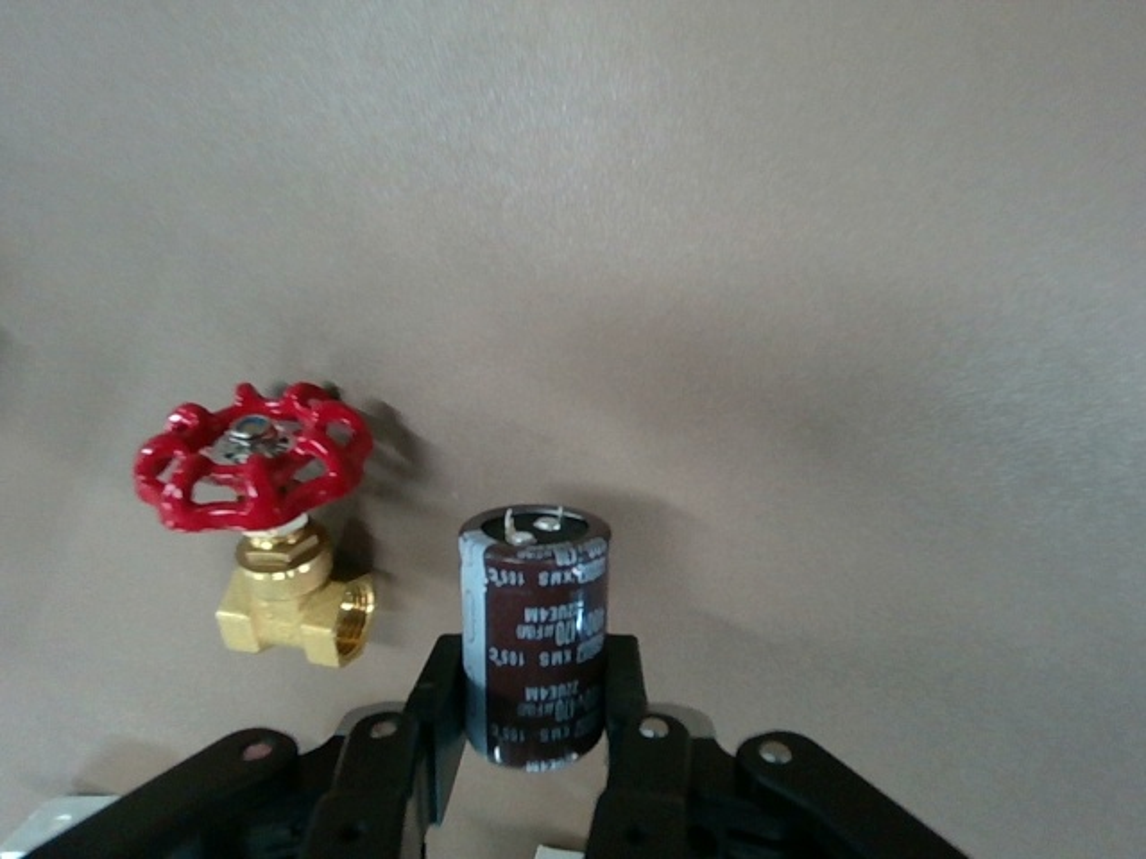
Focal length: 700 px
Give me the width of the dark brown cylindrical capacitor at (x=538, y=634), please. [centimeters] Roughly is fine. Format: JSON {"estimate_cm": 3}
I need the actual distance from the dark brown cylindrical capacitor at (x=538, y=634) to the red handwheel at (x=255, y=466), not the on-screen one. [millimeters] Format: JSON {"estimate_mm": 70}
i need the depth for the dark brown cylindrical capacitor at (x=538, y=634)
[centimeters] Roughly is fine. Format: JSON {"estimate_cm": 13}
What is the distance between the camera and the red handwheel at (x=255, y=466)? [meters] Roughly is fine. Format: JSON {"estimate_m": 0.15}
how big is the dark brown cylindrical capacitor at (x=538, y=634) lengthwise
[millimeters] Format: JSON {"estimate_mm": 53}
